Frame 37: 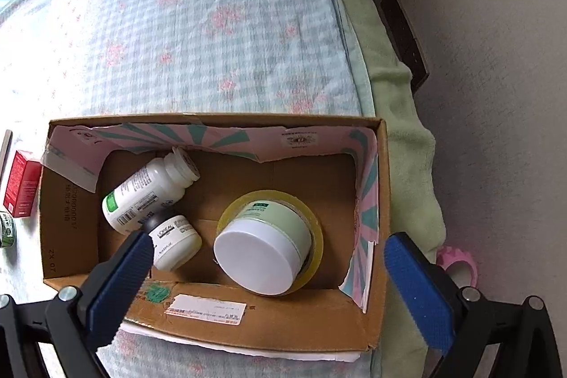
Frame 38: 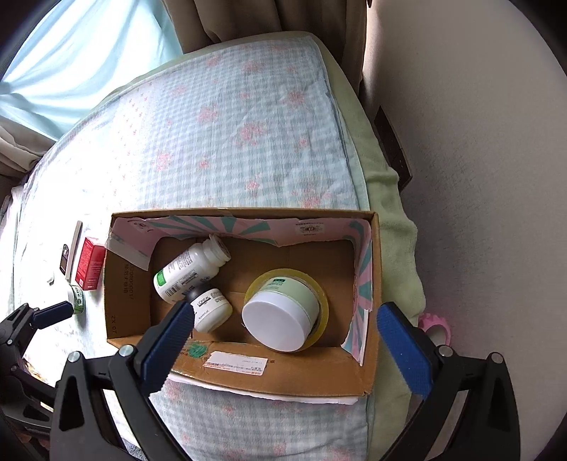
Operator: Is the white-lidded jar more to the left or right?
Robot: Left
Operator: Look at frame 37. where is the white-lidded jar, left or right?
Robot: Left
